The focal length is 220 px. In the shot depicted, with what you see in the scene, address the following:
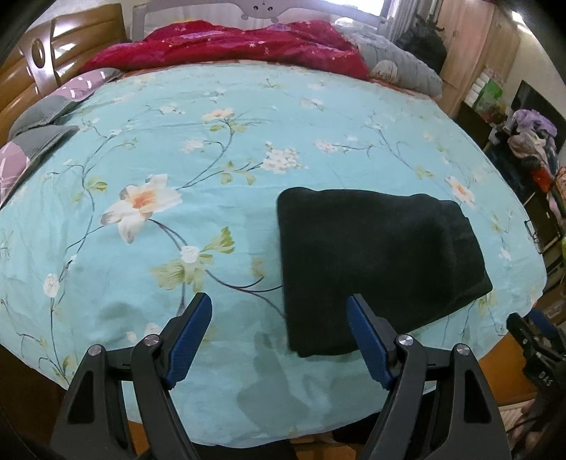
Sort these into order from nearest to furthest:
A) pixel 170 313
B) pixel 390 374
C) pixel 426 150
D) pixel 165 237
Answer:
pixel 390 374 < pixel 170 313 < pixel 165 237 < pixel 426 150

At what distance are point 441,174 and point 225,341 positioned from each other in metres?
0.51

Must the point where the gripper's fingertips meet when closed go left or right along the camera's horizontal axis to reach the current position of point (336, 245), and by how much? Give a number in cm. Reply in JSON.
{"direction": "right", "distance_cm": 4.6}

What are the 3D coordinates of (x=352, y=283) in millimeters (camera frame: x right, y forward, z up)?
(57, 163, -36)

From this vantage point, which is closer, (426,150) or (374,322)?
(374,322)

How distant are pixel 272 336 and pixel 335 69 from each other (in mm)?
952

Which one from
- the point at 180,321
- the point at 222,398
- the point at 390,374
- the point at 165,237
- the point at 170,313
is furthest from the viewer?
the point at 165,237

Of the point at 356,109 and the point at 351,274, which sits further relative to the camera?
the point at 356,109

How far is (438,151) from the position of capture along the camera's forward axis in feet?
1.42

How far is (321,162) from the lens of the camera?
30.8 cm

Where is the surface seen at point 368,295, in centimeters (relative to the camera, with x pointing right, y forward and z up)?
(7.0, 16.0, -4.6)

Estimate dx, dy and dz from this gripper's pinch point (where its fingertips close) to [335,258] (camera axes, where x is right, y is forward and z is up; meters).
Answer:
(0.044, 0.040, 0.019)

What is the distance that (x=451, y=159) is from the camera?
431 mm

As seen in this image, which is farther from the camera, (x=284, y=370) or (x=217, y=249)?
(x=217, y=249)

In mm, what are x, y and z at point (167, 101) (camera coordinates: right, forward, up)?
(-265, 387, 321)

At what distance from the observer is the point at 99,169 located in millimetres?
248

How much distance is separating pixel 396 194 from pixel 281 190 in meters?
0.18

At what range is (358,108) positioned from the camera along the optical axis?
0.47 meters

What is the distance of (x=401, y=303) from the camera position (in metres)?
0.16

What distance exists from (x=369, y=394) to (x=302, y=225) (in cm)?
17.0

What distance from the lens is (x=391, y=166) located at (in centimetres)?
33.8

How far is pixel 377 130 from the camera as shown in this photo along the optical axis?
0.42 m

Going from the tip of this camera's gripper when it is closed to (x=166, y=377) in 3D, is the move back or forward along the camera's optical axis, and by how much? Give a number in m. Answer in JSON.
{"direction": "back", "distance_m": 0.074}

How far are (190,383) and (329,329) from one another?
0.12 m

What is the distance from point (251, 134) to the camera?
1.075ft

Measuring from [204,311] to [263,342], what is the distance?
86 millimetres

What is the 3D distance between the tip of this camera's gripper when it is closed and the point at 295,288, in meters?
0.04
